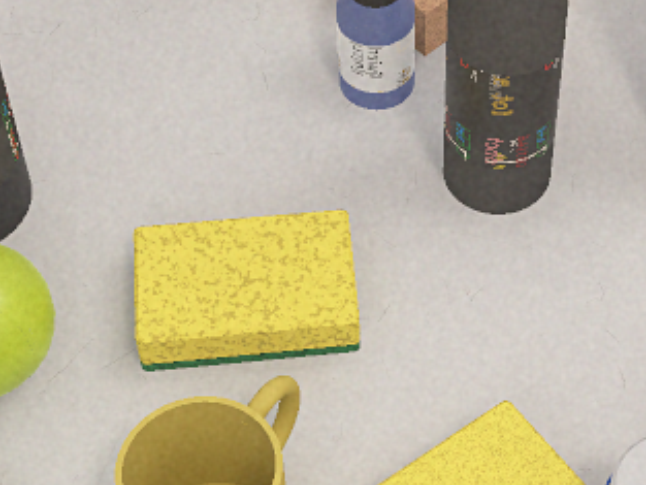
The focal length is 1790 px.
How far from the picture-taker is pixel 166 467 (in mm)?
855

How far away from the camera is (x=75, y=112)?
1.03m

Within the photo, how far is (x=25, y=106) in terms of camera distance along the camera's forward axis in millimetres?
1032

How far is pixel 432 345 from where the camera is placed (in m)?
0.93

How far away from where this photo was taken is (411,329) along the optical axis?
934 mm
